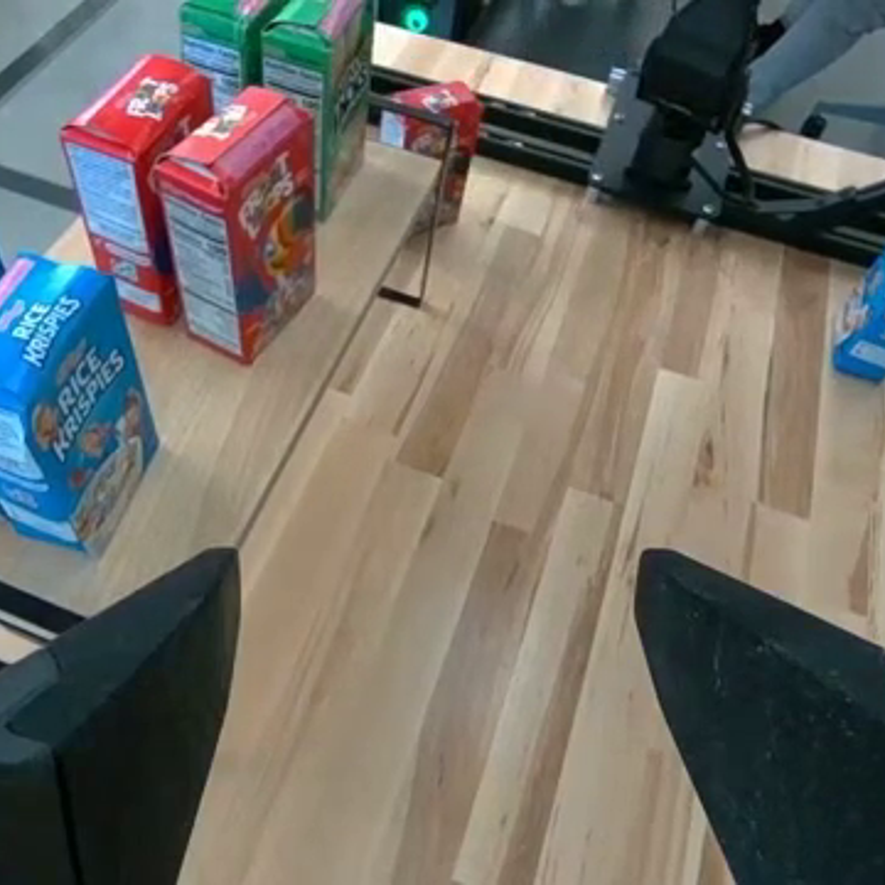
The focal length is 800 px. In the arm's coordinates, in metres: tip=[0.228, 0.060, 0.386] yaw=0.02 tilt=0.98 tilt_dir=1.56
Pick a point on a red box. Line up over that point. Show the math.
Red box: pixel (237, 173)
Spot straight below the gripper: below the picture
Gap right in the picture ≈ -0.069 m
Gap up in the picture ≈ 0.259 m
Picture right, in the arm's axes = (cos(yaw), sin(yaw)) = (cos(0.02), sin(0.02)) = (1.000, 0.020)
Picture up, in the arm's axes = (-sin(yaw), cos(yaw)) = (-0.020, 1.000)
Move = gap right * picture right + gap up * picture up = -0.069 * (1.000, 0.020) + 0.259 * (-0.020, 1.000) = (-0.074, 0.258) m
New position = tip + move = (0.228, 0.060) + (-0.074, 0.258) = (0.154, 0.318) m
Length of the move = sqrt((-0.074)^2 + 0.258^2) = 0.268 m
Lined up to begin with (within 0.02 m)? 0.268 >= 0.02, so no
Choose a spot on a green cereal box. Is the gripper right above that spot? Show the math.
Green cereal box: pixel (303, 65)
Spot straight below the gripper: below the picture
Gap right in the picture ≈ -0.047 m
Gap up in the picture ≈ 0.374 m
Picture right, in the arm's axes = (cos(yaw), sin(yaw)) = (cos(0.02), sin(0.02)) = (1.000, 0.020)
Picture up, in the arm's axes = (-sin(yaw), cos(yaw)) = (-0.020, 1.000)
Move = gap right * picture right + gap up * picture up = -0.047 * (1.000, 0.020) + 0.374 * (-0.020, 1.000) = (-0.054, 0.373) m
New position = tip + move = (0.228, 0.060) + (-0.054, 0.373) = (0.174, 0.433) m
Length of the move = sqrt((-0.054)^2 + 0.373^2) = 0.377 m
Lined up (within 0.02 m)? 0.377 >= 0.02, so no
